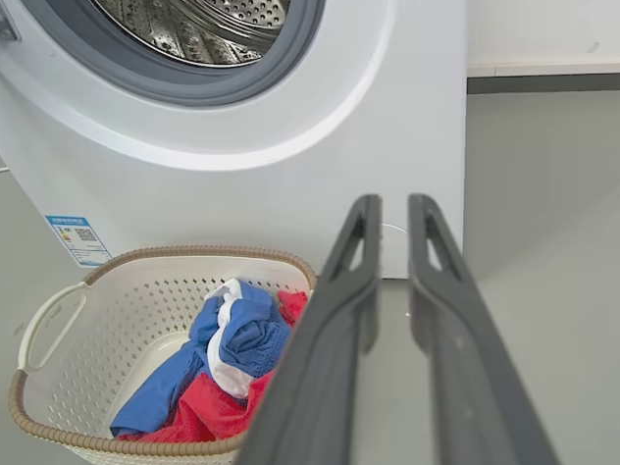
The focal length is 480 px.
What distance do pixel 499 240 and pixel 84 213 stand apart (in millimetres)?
626

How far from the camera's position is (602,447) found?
0.52 m

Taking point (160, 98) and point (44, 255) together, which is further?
point (44, 255)

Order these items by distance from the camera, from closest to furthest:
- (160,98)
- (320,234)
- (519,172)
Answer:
(160,98), (320,234), (519,172)

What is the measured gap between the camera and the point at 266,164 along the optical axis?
0.60 meters

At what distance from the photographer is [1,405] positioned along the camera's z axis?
2.386 feet

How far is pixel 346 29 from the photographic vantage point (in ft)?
1.55

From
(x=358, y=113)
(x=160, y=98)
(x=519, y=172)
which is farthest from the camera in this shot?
(x=519, y=172)

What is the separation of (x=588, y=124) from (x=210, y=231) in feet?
2.57

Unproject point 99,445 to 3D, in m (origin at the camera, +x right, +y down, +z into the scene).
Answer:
(-0.189, 0.192, 0.490)

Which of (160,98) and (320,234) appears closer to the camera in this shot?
(160,98)

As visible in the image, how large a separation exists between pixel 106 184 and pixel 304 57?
34.1cm

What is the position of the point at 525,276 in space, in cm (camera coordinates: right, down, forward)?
(32.1, 6.7, 70.1)

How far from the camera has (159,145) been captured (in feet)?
2.09

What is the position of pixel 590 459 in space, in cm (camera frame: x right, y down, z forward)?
(30.4, 25.0, 51.2)

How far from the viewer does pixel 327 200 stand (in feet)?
2.03

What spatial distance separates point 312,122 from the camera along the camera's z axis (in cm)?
55.6

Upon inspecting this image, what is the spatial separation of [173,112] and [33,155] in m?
0.22

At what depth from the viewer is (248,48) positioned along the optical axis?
86.6 centimetres

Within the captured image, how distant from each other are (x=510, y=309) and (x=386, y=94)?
370 mm

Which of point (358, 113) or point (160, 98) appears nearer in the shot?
point (358, 113)

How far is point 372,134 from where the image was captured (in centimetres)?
53.3

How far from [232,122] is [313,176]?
114 millimetres
